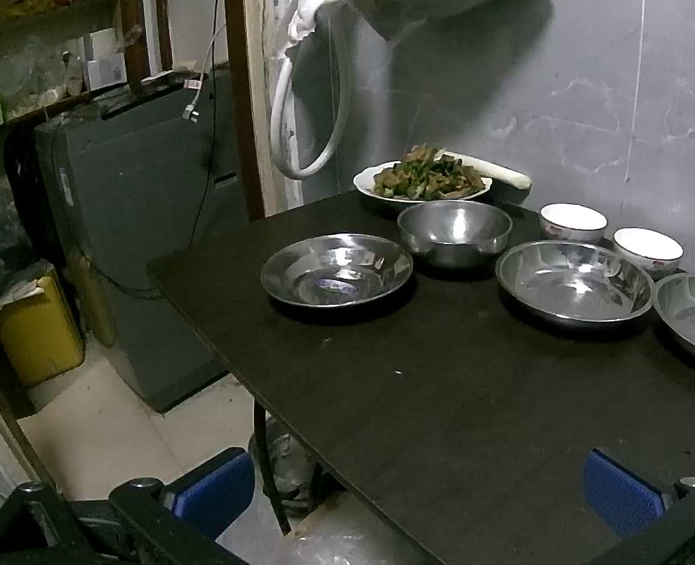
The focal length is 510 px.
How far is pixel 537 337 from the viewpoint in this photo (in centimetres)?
44.1

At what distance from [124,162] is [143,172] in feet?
0.18

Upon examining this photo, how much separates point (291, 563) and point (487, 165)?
2.167ft

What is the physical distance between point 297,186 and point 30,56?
4.736 feet

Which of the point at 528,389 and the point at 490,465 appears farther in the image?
the point at 528,389

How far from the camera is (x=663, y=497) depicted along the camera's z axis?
8.6 centimetres

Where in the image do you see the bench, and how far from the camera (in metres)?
(482, 406), 0.372 metres

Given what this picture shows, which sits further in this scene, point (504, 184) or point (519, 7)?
point (504, 184)

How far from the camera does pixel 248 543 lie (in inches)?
42.88

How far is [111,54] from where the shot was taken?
174.4cm

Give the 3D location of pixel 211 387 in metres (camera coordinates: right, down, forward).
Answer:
(-0.440, 0.323, 1.567)

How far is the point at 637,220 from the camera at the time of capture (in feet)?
1.88

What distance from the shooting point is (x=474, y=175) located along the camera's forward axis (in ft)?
2.33

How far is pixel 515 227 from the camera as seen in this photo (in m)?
0.66

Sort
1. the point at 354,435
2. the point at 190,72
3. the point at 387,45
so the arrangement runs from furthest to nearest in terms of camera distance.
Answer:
the point at 190,72 → the point at 387,45 → the point at 354,435

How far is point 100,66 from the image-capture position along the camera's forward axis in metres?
1.73

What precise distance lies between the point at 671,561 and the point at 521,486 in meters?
0.27

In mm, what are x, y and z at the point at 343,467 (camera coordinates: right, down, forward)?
(-5, 126, 333)
